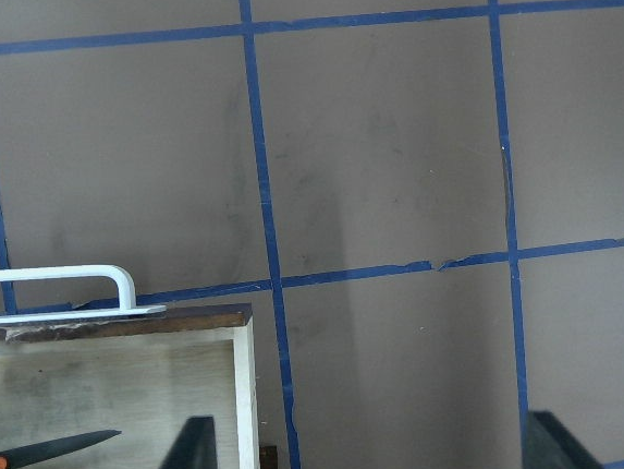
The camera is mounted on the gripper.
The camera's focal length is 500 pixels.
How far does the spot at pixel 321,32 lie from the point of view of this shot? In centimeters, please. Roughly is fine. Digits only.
48
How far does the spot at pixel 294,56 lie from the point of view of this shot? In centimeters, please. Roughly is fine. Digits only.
48
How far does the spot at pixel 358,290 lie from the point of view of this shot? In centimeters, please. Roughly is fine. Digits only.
49
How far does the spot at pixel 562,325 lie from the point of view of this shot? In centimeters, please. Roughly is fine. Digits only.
51
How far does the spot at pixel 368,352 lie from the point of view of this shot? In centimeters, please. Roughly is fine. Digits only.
50
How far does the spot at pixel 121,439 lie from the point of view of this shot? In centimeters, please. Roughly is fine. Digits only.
37
